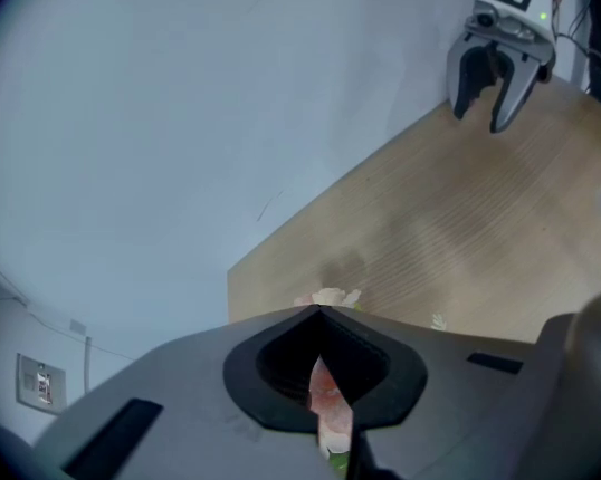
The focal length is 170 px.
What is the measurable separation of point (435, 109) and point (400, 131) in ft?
0.30

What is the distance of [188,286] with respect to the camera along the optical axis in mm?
583

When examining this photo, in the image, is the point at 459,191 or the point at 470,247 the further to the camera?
the point at 459,191

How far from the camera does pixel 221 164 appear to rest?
0.26 metres

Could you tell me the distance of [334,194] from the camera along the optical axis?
317 millimetres

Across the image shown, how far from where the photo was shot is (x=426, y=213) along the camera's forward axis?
19.1 centimetres

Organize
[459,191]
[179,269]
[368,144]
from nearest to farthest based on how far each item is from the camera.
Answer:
[459,191], [368,144], [179,269]

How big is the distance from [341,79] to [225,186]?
0.26 metres

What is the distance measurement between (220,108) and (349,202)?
25.4 cm

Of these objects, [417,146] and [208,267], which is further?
[208,267]

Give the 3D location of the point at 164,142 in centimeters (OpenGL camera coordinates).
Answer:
(-21.8, 14.7, -20.3)

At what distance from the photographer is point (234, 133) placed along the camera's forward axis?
0.721 ft

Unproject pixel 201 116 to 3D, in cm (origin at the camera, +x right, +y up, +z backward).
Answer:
(-14.7, 17.3, -19.0)

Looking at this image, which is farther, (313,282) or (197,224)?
(197,224)

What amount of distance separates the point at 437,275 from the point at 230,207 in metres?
0.37

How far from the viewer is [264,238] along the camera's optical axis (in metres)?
0.42

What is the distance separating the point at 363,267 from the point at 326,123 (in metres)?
0.23

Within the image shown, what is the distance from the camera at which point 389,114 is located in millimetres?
216

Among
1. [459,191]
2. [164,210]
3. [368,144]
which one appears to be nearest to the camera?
[459,191]

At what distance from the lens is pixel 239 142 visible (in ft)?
0.76

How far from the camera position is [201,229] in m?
0.37

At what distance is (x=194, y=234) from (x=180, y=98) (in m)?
0.30

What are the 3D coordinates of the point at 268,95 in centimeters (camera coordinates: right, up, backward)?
(-4.8, 19.7, -18.3)
